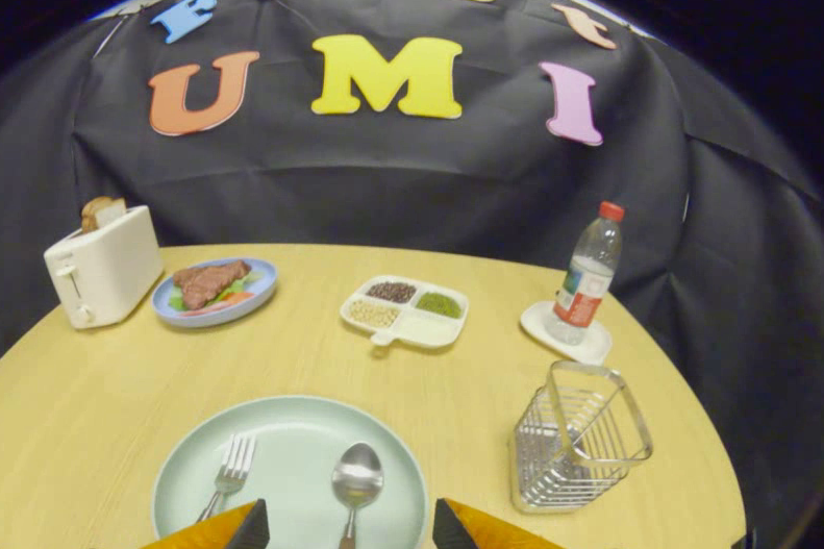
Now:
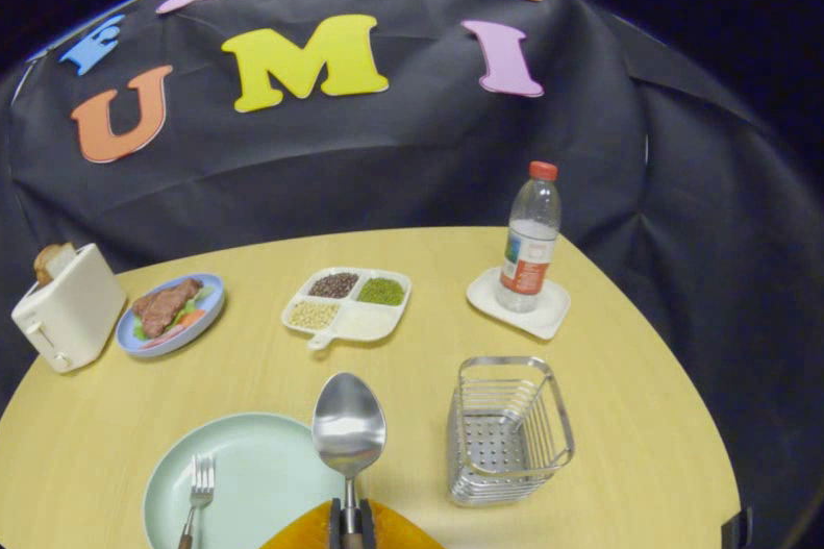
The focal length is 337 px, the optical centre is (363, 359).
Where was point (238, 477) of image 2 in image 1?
[276, 464]
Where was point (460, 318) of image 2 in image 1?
[514, 341]
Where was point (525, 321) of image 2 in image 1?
[573, 352]
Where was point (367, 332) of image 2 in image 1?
[428, 338]
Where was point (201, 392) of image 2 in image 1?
[243, 371]
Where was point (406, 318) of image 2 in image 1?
[464, 332]
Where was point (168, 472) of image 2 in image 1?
[194, 448]
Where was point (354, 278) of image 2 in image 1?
[412, 289]
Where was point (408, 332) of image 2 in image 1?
[466, 346]
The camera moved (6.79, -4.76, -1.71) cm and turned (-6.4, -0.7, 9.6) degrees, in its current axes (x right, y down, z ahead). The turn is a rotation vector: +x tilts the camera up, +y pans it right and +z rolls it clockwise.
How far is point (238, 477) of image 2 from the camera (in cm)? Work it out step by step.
Match in image 1: (276, 464)
Lens distortion: too large to triangulate
Depth ≈ 27.4 cm
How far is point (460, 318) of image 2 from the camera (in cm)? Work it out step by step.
Match in image 1: (514, 341)
Lens distortion: too large to triangulate
Depth ≈ 43.5 cm
